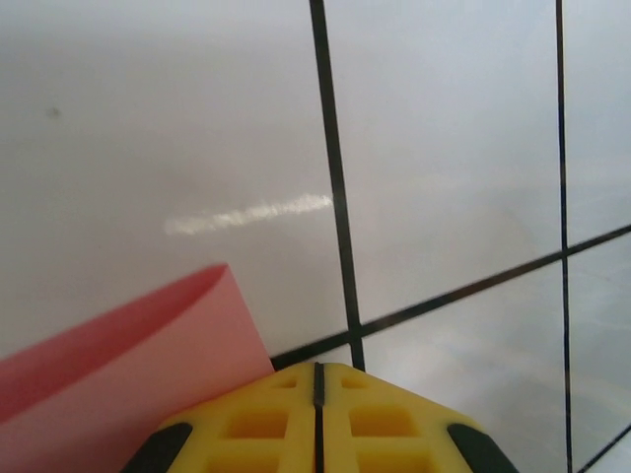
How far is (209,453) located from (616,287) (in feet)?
0.624

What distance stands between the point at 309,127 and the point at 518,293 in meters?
0.097

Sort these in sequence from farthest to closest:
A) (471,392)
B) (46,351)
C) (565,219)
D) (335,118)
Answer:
(565,219) → (471,392) → (335,118) → (46,351)

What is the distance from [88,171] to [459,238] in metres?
0.099

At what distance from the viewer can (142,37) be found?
0.071 meters

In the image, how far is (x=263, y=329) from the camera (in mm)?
88

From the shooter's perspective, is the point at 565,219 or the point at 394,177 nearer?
the point at 394,177

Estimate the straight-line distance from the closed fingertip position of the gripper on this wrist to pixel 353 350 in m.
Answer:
0.013

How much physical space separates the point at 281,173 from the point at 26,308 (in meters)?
0.054

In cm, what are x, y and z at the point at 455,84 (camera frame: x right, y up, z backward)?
(4.1, 4.5, -11.2)

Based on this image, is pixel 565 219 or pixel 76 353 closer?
pixel 76 353

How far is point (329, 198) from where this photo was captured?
94 mm

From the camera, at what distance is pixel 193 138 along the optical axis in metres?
0.077

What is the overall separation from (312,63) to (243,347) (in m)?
0.066

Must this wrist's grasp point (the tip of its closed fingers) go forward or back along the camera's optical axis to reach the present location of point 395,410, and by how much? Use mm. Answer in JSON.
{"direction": "back", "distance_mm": 24}

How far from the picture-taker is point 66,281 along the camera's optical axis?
0.225ft

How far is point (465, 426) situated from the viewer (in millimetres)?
63

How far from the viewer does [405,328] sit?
0.110 m

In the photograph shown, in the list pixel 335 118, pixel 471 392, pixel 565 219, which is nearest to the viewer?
pixel 335 118

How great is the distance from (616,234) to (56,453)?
20.8 cm

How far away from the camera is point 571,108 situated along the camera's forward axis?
143 mm

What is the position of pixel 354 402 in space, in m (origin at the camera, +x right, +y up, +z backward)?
(0.007, -0.030, -0.071)

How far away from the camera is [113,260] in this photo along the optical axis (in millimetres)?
72

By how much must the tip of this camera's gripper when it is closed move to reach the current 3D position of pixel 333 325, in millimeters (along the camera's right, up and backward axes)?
(4, 12, -4)

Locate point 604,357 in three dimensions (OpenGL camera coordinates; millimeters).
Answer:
(130, -53, -172)

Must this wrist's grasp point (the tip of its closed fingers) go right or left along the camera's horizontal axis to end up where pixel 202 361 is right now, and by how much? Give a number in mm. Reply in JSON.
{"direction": "left", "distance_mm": 24}

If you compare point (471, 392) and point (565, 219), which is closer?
point (471, 392)
